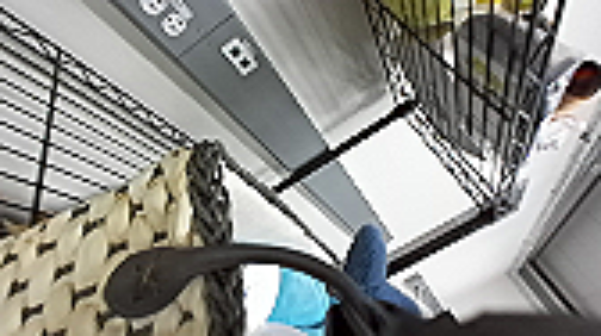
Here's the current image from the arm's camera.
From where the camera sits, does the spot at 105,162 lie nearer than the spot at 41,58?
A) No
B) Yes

A)

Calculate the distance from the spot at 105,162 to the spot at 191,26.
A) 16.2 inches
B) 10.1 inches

B)

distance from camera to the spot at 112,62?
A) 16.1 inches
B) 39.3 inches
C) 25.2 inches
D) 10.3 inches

A)

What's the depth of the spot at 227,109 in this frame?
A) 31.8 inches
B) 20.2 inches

B)

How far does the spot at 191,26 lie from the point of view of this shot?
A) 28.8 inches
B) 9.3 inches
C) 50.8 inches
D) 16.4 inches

D)

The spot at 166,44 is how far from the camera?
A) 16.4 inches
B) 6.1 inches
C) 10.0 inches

A)

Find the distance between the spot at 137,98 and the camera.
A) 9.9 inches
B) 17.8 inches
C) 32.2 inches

B)

